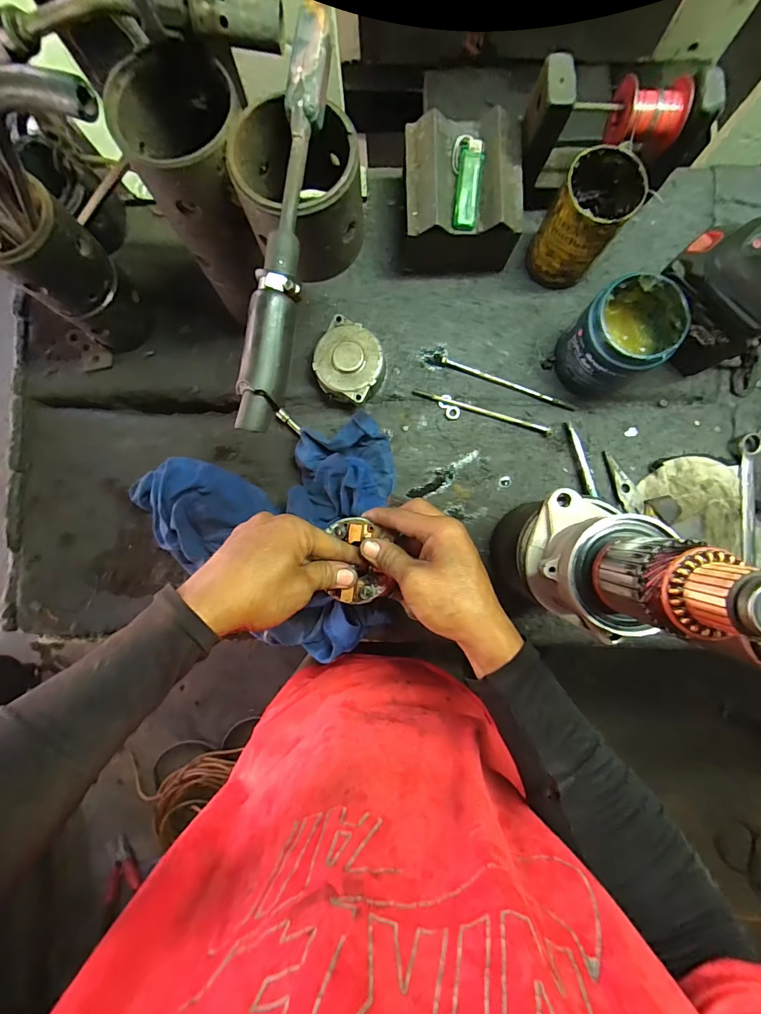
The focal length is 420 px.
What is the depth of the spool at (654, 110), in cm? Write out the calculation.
Edges: (609, 115), (689, 115)
Physical span ≈ 7.5 cm
Apparent span = 689 - 609 = 80 px
Depth = focal length · physical span / apparent span = 420 · 7.5 / 80 = 39.4 cm
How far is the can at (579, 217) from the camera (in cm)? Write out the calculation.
Edges: (624, 146), (550, 289)
Physical span ≈ 17.2 cm
Apparent span = √((624 - 550)² + (289 - 146)²) = 161 px
Depth = focal length · physical span / apparent span = 420 · 17.2 / 161 = 44.9 cm
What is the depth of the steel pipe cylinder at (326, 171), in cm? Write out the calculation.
Edges: (327, 104), (327, 280)
Physical span ≈ 13.1 cm
Apparent span = 280 - 104 = 176 px
Depth = focal length · physical span / apparent span = 420 · 13.1 / 176 = 31.3 cm
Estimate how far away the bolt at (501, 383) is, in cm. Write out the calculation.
Edges: (424, 355), (573, 405)
Physical span ≈ 18.5 cm
Apparent span = √((573 - 424)² + (405 - 355)²) = 157 px
Depth = focal length · physical span / apparent span = 420 · 18.5 / 157 = 49.5 cm
